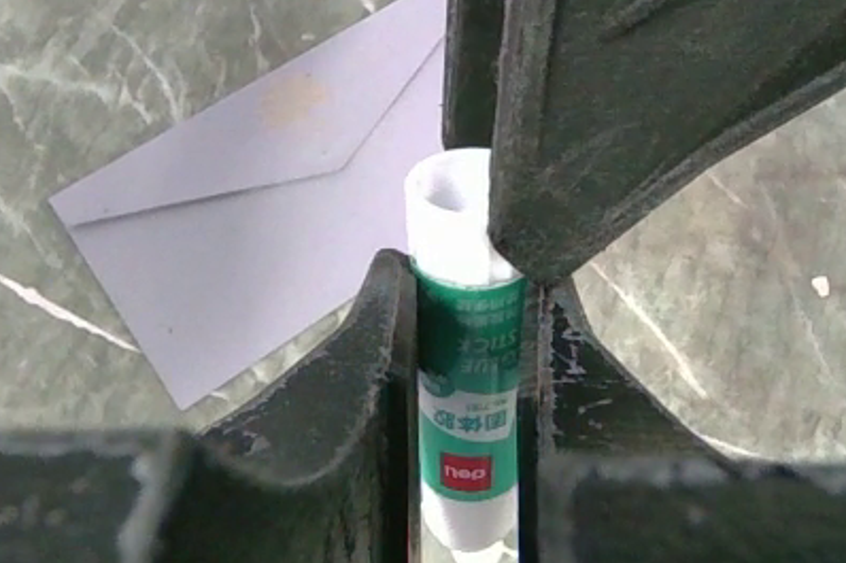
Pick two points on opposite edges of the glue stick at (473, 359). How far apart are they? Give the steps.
Real span: about 1.1 cm
Edges: (420, 362), (518, 357)
Span in pixels = sqrt((518 - 420)^2 + (362 - 357)^2) = 98 px
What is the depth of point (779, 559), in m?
0.03
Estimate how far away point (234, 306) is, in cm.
39.4
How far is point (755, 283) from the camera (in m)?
0.44
